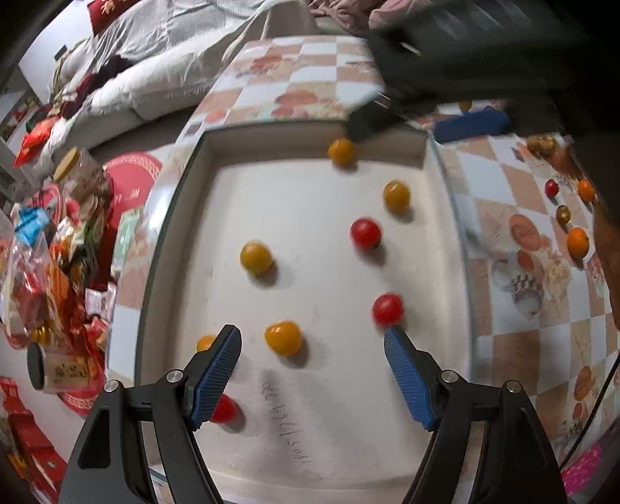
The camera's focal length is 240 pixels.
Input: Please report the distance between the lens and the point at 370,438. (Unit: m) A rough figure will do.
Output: Somewhere near 0.12 metres.
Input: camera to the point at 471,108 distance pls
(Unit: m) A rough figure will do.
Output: About 0.23 metres.
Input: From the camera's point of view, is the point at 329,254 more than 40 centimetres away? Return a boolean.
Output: False
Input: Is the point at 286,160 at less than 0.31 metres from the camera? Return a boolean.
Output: True
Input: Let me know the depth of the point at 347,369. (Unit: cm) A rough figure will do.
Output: 14 centimetres from the camera.
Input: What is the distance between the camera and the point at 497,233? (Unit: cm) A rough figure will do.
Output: 17 centimetres or so.
